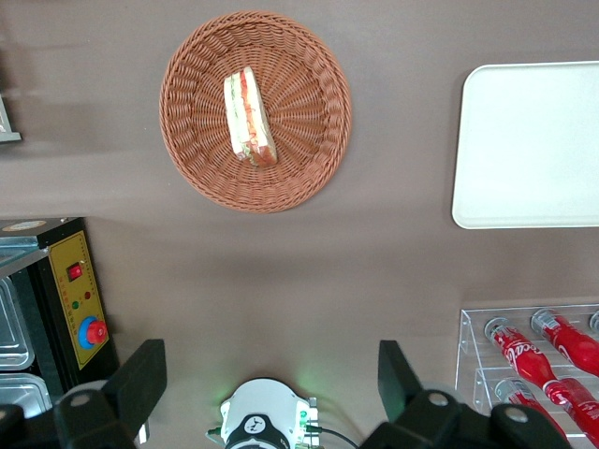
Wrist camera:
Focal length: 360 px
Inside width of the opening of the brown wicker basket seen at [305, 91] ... 272 mm
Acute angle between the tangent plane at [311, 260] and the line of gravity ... 90°
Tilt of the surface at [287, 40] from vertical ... 29°
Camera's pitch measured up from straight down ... 16°
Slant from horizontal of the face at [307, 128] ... 5°
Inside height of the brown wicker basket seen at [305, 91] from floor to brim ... 49 mm
